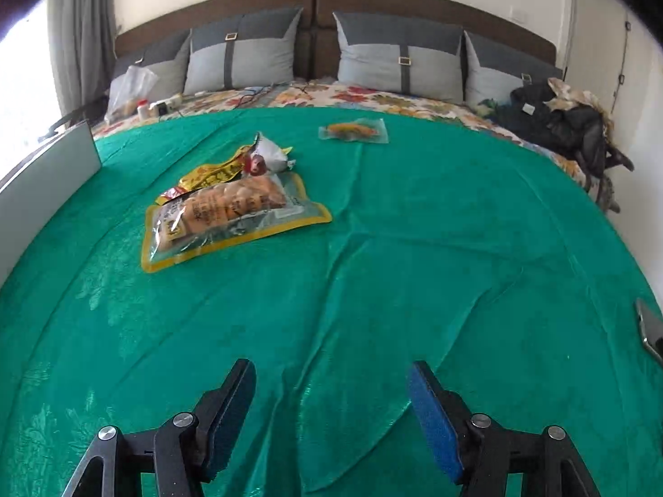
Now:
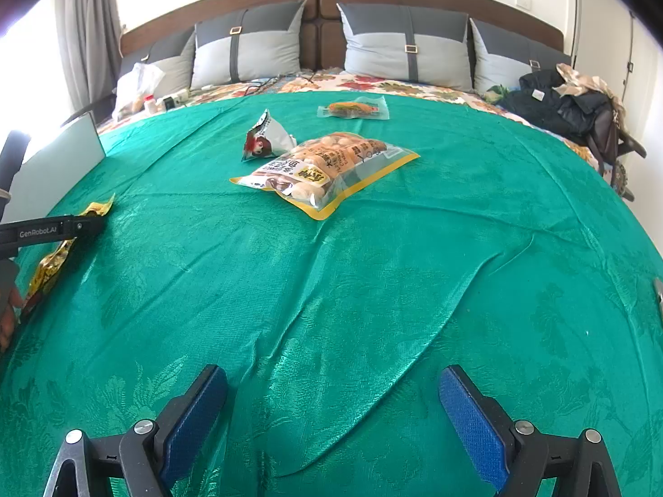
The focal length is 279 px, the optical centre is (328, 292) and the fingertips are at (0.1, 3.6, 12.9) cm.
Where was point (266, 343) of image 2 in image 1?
[292, 375]
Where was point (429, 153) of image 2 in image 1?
[427, 182]
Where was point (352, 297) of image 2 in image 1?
[364, 332]
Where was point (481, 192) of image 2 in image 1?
[476, 223]
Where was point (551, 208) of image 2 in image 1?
[540, 236]
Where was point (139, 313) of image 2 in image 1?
[160, 345]
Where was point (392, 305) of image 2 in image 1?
[400, 339]
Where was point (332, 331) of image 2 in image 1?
[349, 364]
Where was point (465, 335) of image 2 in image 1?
[462, 365]
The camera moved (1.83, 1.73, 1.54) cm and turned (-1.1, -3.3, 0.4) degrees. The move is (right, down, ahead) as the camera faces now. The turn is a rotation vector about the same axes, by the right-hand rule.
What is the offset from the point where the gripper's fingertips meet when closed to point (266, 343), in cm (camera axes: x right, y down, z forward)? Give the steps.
Match in image 1: (292, 375)
Lens distortion: small
Corrected for the turn = (292, 375) rotated by (1.1, 3.3, -0.4) degrees = (309, 369)
Parallax in x = 309 − 266 = 43 px
Pixels from centre = 309 − 328 = -19 px
Depth = (focal length × move right − pixels from centre × move ahead) / parallax = (279 × 1.83 − (-19) × 1.54) / 43 = (510.57 − (-29.26)) / 43 = 539.83 / 43 = 12.6 cm
Right of the camera = (x − centre x) × depth / focal length = (266 − 328) × 12.6 / 279 = -2.8 cm
Down from the camera = (y − centre y) × depth / focal length = (343 − 292) × 12.6 / 279 = 2.3 cm
Offset = (right, down, depth) − fingertips = (-2.8, 2.3, 12.6) − (0.1, 3.6, 12.9) = (-2.9, -1.3, -0.3) cm
If I closed now, would that point be between the fingertips? maybe
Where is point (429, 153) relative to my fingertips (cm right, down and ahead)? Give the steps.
Match in image 1: (427, 182)
Lens distortion: too large to triangulate
Depth ≈ 24.8 cm
Right of the camera ≈ 10.4 cm
Down from the camera ≈ -14.2 cm
Offset = (right, down, depth) − fingertips = (10.4, -14.2, 24.8) − (0.1, 3.6, 12.9) = (10.3, -17.8, 11.9) cm
If I closed now, would that point be between the fingertips? no
